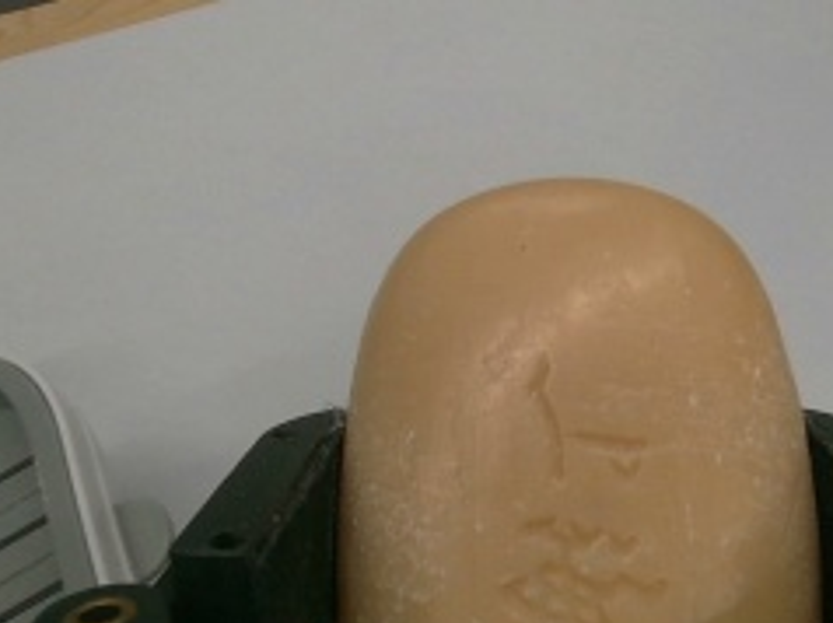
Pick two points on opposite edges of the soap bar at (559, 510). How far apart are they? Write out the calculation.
Actual span ≈ 5.1 cm
Edges: (344, 510), (813, 510)
Apparent span = 813 - 344 = 469 px
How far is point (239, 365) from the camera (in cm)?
23.4
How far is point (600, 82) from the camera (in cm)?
31.6
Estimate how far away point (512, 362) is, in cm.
7.9
